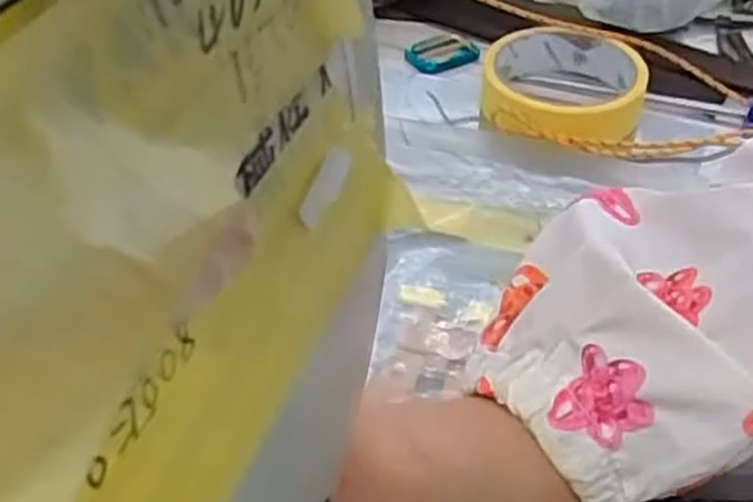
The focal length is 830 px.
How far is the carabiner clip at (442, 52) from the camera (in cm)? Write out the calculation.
Edge pixels: (408, 64), (473, 43)
True size ≈ 4.3 cm
Size in the image = sqrt((473 - 408)^2 + (64 - 43)^2) = 68 px
Depth = focal length * true size / size in the image = 830 * 4.3 / 68 = 52.5 cm
